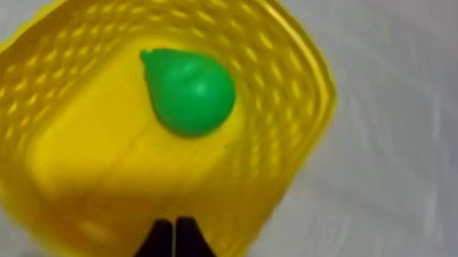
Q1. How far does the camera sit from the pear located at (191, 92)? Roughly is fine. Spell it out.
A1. two hundred seventy-six millimetres

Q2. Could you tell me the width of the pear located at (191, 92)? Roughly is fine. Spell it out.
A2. sixty-four millimetres

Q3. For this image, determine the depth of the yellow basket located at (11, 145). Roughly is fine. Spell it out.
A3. two hundred fifty-five millimetres

